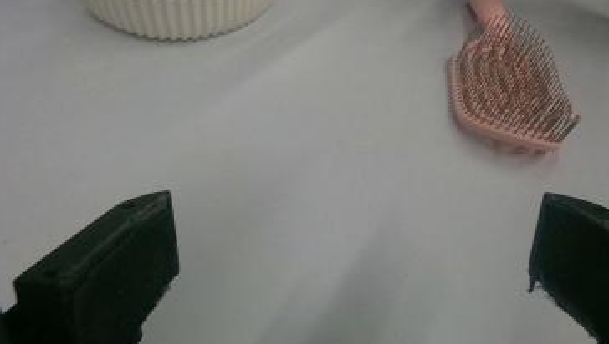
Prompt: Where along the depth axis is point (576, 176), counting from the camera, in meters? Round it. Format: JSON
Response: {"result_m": 0.22}

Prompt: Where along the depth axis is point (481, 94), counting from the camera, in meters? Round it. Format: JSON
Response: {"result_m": 0.25}

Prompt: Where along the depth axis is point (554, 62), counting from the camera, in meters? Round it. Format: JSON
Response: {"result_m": 0.31}

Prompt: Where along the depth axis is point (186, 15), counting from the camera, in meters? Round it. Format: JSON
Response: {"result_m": 0.24}

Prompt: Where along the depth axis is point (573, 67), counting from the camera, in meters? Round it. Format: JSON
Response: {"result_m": 0.31}

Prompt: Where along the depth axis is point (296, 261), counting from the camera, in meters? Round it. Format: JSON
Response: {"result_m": 0.17}

